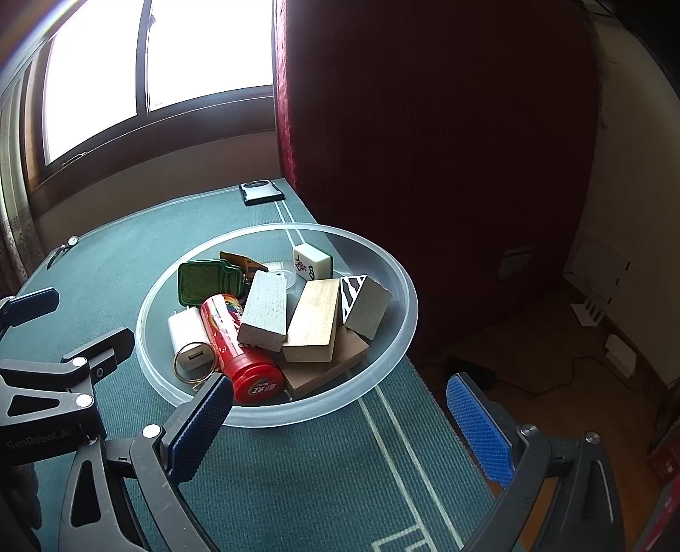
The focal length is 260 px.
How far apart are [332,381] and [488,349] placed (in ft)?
3.625

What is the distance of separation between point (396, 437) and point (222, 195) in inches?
22.22

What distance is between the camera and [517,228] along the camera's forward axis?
0.868 meters

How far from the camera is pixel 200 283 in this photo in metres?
0.206

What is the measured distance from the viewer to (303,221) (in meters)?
0.378

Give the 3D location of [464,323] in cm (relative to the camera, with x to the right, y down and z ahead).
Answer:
(53.0, 10.2, 104.3)

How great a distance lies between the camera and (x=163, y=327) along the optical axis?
186mm

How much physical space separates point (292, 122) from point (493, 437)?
58.3 centimetres

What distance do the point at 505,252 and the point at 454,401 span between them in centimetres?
104.8

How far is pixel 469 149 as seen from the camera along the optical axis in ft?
1.987

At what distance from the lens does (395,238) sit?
68.6 centimetres

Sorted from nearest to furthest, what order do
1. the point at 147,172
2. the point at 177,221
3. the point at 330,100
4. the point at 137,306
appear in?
1. the point at 137,306
2. the point at 177,221
3. the point at 330,100
4. the point at 147,172

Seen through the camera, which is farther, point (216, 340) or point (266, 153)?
point (266, 153)

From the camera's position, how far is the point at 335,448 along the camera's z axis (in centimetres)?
13.9

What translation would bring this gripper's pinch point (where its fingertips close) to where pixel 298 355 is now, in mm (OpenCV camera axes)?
(-28, -1, 31)

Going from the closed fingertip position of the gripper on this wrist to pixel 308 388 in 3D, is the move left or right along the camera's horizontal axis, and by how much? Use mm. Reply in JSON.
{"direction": "left", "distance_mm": 23}

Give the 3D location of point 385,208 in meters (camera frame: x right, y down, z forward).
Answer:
(0.109, -0.228, 0.626)

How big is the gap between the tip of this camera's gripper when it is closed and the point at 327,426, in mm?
48

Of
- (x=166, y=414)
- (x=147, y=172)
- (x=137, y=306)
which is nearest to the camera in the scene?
(x=166, y=414)

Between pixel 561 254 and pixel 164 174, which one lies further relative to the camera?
pixel 561 254

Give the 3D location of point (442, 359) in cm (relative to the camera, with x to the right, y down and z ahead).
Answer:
(41.9, 24.7, 101.8)

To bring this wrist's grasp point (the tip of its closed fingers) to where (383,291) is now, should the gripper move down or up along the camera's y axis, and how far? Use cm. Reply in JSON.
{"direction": "up", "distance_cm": 4.3}

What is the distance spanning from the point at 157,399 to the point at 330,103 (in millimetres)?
577

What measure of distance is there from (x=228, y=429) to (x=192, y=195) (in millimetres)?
589

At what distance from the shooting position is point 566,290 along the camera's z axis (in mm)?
1379

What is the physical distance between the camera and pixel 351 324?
0.192 m

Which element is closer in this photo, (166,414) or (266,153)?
(166,414)
